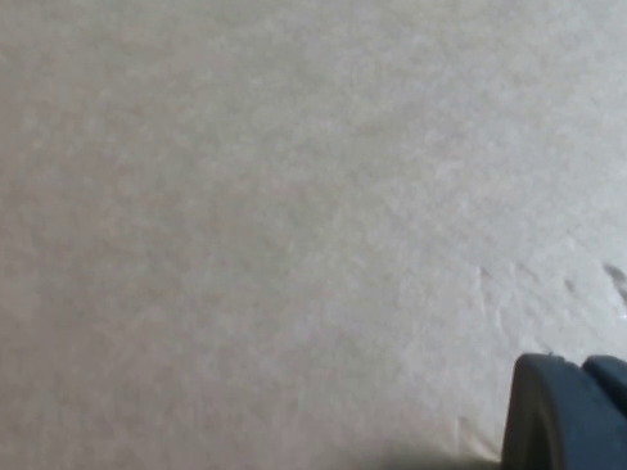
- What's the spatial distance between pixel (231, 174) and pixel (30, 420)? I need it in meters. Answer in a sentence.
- A straight line from pixel (231, 174) to pixel (30, 420) would be 0.074 meters long.
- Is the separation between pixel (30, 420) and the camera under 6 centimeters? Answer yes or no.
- No.
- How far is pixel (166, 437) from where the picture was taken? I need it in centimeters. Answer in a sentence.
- Along the camera's viewing axis, pixel (166, 437) is 13.4 centimeters out.
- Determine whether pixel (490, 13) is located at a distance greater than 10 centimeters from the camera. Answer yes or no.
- Yes.
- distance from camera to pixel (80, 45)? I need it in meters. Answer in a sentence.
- The range from the camera to pixel (80, 45) is 0.189 meters.
